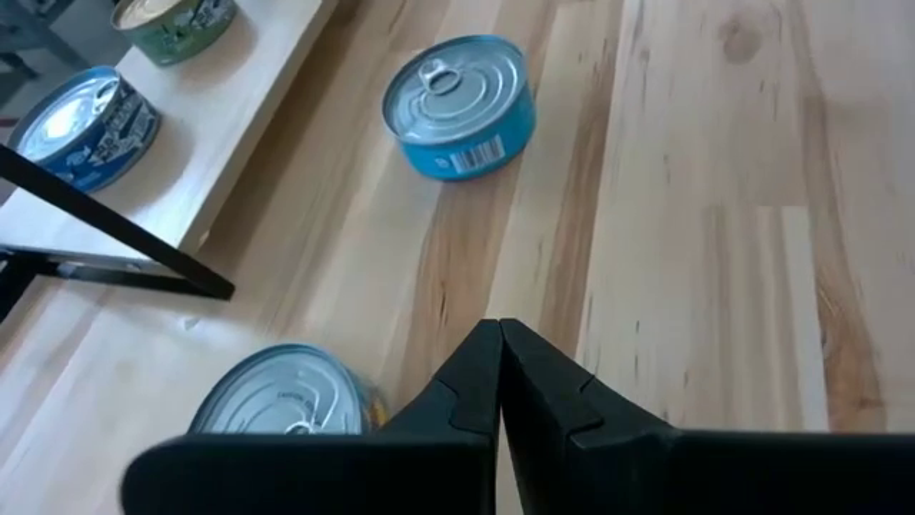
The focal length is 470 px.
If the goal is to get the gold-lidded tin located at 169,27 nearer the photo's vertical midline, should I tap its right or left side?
left
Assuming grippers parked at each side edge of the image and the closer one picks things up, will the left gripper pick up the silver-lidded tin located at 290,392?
yes
